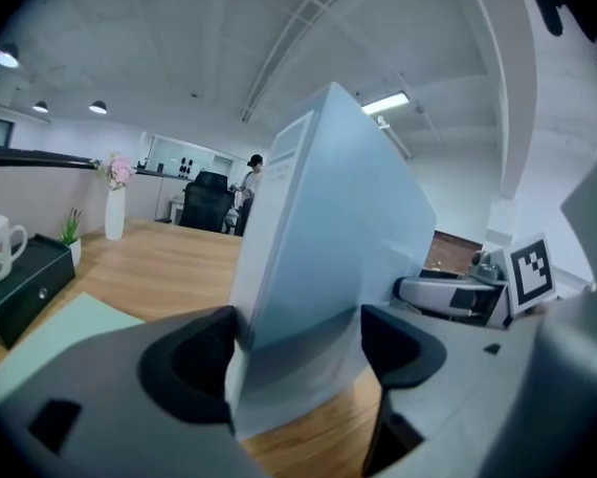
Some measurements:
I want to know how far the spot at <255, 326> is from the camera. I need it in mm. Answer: Around 62 millimeters
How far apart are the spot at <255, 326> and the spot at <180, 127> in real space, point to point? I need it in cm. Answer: Around 627.1 centimeters
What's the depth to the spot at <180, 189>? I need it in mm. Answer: Around 1694 millimeters
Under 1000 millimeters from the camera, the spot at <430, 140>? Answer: No
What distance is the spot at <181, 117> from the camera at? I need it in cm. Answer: Around 348.6 centimeters
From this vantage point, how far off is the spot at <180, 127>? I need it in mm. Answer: Around 3628 millimeters
